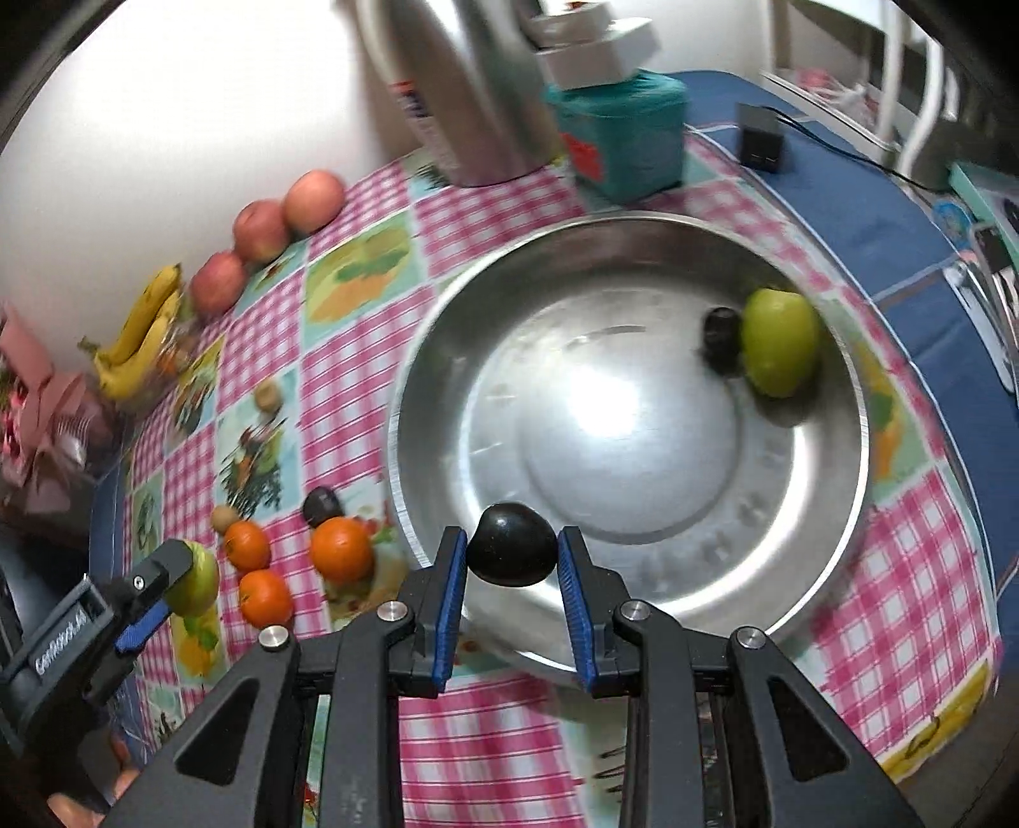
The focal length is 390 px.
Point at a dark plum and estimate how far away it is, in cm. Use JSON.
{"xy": [513, 553], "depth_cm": 11.1}
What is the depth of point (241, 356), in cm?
31.1
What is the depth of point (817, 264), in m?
0.175
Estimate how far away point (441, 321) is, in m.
0.203
